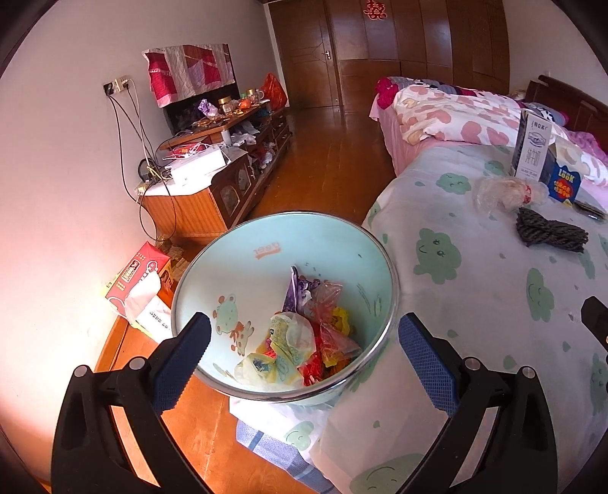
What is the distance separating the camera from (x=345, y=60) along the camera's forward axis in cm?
237.1

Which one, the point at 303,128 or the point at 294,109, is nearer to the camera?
the point at 303,128

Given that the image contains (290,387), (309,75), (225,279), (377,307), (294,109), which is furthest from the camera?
(294,109)

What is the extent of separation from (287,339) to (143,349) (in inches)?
37.12

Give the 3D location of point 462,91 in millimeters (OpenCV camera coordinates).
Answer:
(1199, -1203, 1166)

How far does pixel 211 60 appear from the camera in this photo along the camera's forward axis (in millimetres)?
1128

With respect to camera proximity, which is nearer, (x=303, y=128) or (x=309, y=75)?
(x=303, y=128)

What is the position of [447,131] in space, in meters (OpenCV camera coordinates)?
(0.546, -0.454, 0.693)

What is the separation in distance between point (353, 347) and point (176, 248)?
1257mm

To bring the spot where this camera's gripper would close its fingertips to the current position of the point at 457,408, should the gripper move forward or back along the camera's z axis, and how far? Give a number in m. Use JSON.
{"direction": "back", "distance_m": 0.087}

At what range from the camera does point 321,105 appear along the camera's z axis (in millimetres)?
3314

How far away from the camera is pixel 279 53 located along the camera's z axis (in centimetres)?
276.5

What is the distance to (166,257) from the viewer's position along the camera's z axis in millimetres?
899

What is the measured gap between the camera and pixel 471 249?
0.186m

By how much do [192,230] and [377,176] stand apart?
1.215 metres

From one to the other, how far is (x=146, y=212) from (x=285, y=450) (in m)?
1.265

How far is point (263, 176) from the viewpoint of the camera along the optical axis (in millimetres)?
1476

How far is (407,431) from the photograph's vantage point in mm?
122

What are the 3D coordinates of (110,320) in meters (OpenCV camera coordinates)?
(-0.938, 0.339, 0.809)

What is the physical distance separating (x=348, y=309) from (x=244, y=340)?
167 millimetres

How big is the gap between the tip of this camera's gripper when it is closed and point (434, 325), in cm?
9.8

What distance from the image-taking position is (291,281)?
34.1 cm

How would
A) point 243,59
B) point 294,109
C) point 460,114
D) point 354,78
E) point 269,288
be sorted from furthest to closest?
point 294,109, point 354,78, point 243,59, point 460,114, point 269,288

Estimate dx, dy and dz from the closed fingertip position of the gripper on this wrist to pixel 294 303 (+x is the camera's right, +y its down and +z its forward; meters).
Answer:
(-0.014, 0.040, 0.191)

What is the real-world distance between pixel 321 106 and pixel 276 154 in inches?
92.64

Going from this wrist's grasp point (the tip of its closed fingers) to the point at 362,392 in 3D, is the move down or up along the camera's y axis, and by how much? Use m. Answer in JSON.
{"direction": "down", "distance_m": 0.088}
